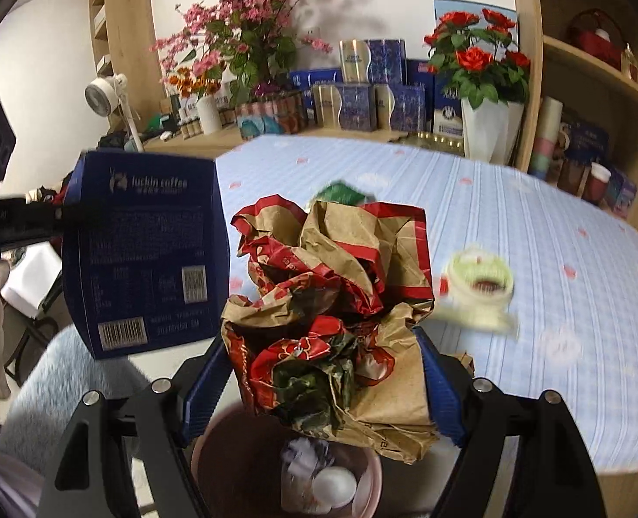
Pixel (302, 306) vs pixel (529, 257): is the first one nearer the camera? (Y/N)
Y
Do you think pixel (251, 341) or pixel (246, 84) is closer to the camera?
pixel (251, 341)
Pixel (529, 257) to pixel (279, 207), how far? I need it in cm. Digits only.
34.5
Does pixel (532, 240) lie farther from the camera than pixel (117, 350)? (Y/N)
Y
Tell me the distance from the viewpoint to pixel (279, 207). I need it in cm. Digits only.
13.9
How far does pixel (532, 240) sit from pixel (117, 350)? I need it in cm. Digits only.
50.6
